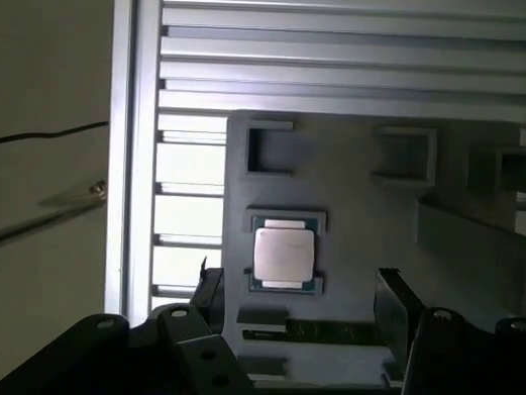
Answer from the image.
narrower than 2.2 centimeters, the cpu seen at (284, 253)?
No
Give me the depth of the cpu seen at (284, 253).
I'd estimate 28.3 centimeters.
